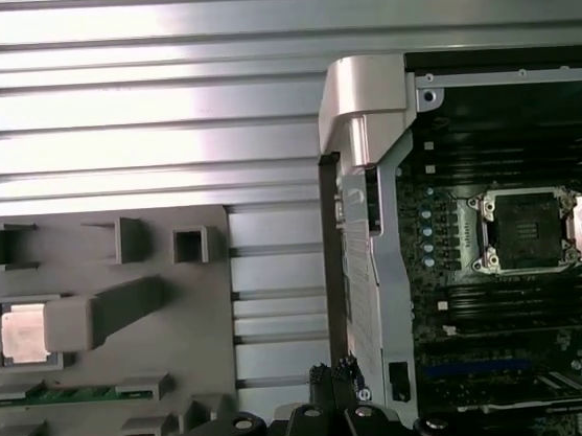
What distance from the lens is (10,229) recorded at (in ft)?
1.15

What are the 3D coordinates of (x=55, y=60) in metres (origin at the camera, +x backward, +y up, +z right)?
(-0.388, 0.146, -0.217)

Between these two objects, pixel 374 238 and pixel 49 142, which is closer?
pixel 374 238

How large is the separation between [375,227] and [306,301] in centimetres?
17.0

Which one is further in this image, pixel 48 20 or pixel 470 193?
pixel 48 20

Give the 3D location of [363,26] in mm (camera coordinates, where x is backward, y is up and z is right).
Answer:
(-384, 178, 67)

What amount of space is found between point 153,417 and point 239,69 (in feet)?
1.06

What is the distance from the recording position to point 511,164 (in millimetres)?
358

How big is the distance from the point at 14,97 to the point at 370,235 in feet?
1.18

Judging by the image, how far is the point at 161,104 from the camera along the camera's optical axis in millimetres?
385

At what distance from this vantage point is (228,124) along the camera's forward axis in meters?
0.38

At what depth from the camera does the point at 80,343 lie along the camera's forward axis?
23.2 centimetres

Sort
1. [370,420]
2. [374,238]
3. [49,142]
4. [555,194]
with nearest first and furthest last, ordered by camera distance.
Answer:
[370,420] < [374,238] < [555,194] < [49,142]

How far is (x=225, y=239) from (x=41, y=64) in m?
0.24

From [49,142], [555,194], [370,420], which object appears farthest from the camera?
[49,142]

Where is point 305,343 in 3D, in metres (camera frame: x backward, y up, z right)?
(-0.376, -0.114, 0.014)

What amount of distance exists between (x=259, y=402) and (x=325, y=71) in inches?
12.15

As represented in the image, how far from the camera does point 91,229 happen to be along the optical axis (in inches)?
14.78

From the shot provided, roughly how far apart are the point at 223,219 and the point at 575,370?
1.118ft

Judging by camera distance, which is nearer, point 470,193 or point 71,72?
point 470,193

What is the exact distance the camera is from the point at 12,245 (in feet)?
1.23

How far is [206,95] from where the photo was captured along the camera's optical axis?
0.38m

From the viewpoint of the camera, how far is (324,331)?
0.38 meters
